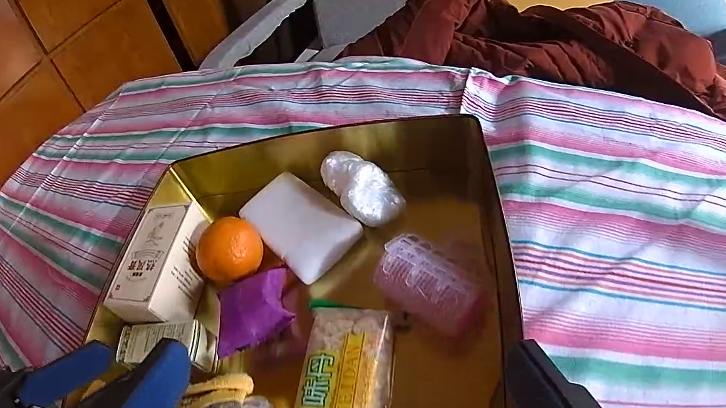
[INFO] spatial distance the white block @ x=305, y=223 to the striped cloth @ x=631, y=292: 24 centimetres
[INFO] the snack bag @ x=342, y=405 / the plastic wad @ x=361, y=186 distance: 15 centimetres
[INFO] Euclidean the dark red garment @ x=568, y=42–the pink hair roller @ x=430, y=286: 41 centimetres
